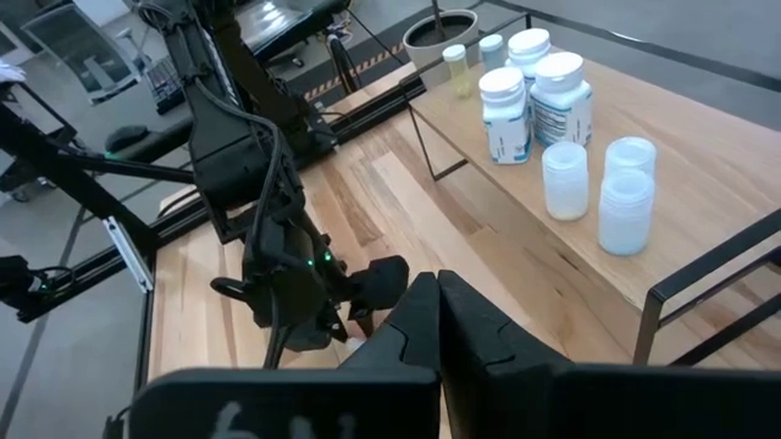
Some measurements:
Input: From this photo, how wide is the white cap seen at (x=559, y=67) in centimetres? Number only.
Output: 3.8
